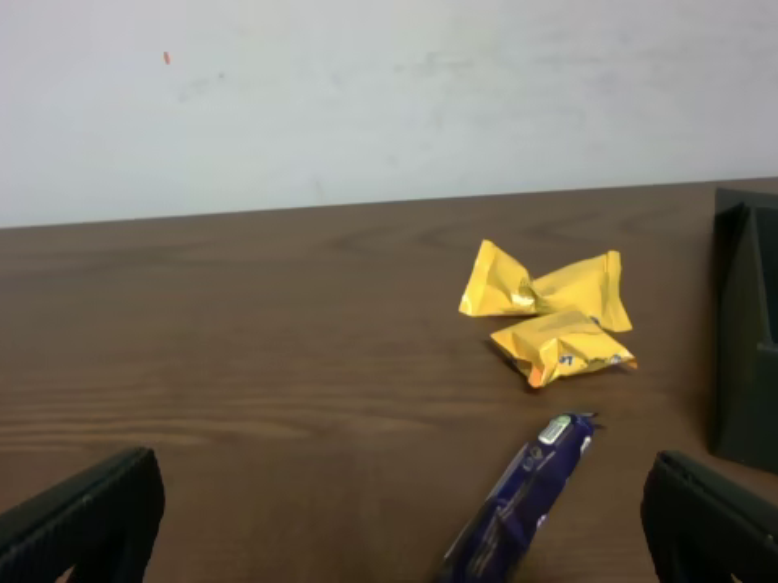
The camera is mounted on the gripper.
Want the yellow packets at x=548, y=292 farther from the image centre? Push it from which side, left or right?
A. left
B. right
A
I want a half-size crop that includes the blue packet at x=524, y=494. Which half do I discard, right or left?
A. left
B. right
A
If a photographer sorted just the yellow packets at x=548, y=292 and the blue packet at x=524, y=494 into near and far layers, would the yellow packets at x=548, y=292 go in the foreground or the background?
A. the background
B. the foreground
A
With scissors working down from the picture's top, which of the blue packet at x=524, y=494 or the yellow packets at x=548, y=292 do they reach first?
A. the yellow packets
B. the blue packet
A
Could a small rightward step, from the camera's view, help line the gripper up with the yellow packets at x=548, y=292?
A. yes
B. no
A
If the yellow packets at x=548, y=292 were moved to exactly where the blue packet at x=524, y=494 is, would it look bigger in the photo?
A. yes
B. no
A
